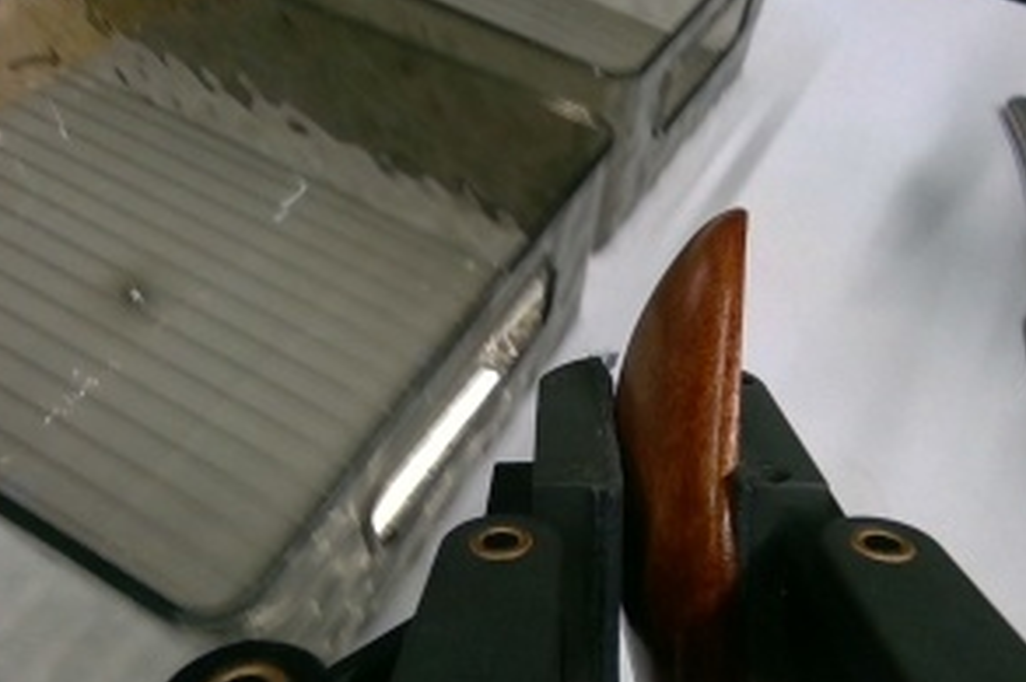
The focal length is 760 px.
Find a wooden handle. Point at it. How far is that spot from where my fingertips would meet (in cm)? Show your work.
Where the fingertips would meet: at (642, 424), depth ≈ 11.4 cm
Wooden handle: at (684, 358), depth ≈ 8.4 cm
Forward = object depth - fingertip depth = 8.4 - 11.4 = -3.0 cm
Right of the fingertips ≈ 0.2 cm
Down from the fingertips ≈ -0.9 cm
Straight-line distance = sqrt(forward^2 + right^2 + down^2) = sqrt((-3.0)^2 + 0.2^2 + (-0.9)^2) = 3.1 cm
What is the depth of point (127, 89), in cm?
30.5
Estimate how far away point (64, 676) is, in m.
0.184
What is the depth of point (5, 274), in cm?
25.0
